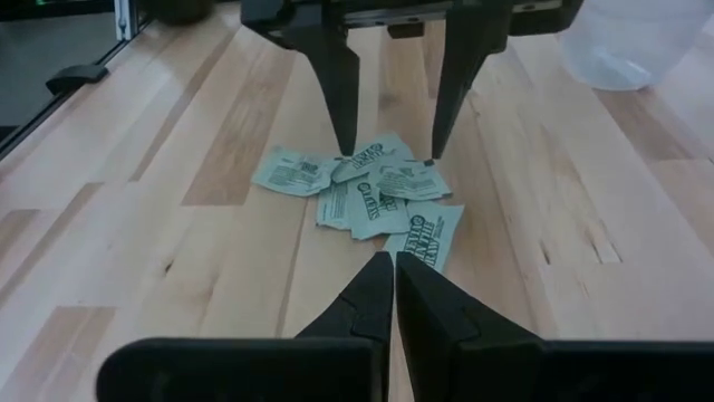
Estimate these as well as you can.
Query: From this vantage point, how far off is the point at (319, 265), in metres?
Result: 0.202 m.
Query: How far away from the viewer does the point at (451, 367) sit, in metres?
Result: 0.062 m.
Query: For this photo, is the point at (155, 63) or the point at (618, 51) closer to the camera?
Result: The point at (618, 51).
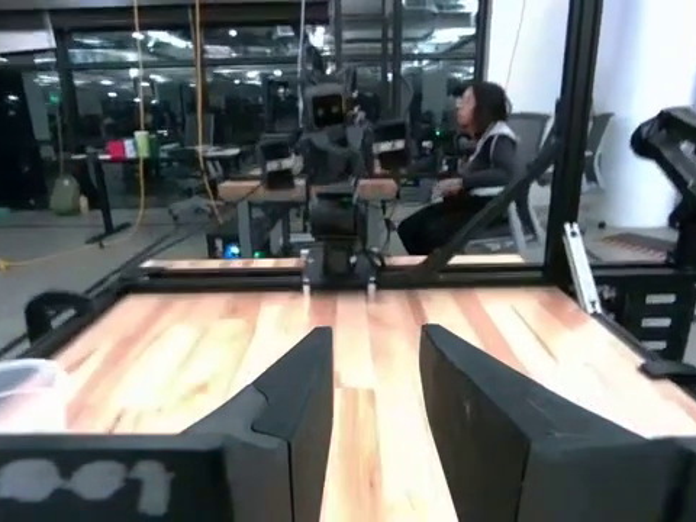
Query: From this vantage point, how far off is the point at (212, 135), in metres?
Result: 4.357 m.
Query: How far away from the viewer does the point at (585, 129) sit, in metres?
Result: 0.754 m.
